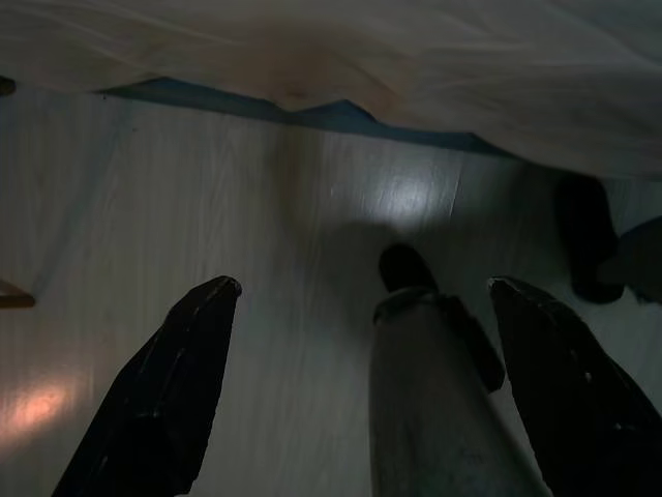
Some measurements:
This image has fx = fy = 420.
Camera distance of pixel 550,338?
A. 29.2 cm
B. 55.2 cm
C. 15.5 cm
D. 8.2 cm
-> D.
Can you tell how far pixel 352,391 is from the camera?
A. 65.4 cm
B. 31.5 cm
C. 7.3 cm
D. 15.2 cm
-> A.
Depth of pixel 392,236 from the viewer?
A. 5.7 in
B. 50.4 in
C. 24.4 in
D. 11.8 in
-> C.
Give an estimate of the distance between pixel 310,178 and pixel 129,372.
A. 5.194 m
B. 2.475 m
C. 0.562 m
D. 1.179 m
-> C.
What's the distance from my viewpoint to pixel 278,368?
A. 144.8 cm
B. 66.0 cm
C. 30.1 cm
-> B.
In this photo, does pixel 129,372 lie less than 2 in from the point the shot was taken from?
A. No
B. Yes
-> A.
